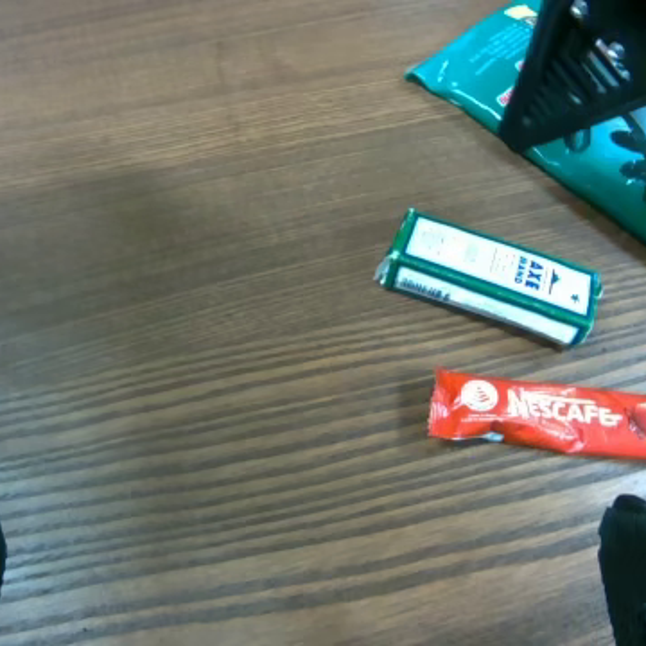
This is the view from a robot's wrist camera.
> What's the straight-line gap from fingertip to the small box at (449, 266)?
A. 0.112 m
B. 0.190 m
B.
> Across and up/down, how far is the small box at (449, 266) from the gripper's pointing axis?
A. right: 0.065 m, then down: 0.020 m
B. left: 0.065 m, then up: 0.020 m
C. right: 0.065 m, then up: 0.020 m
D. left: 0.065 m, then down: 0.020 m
A.
